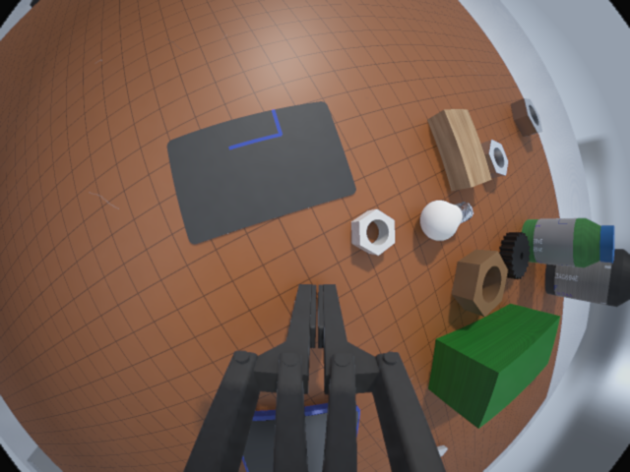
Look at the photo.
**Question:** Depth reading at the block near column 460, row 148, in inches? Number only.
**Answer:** 4.5

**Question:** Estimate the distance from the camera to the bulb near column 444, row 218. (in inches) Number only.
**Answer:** 4.2

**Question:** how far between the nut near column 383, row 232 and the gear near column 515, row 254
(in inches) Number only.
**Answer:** 4.9

